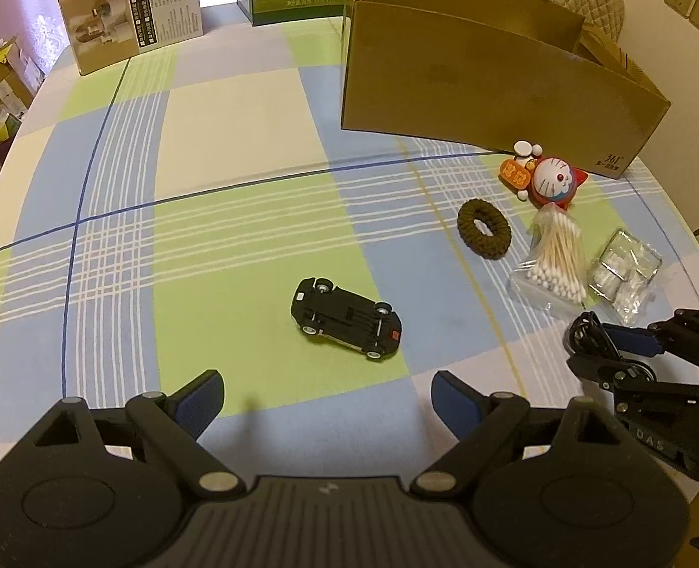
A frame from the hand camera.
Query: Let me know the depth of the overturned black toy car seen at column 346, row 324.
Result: 20.7 cm
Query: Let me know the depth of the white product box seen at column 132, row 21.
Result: 32.2 cm
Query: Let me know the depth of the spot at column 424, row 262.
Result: 25.9 cm
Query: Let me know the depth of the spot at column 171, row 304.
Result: 22.1 cm
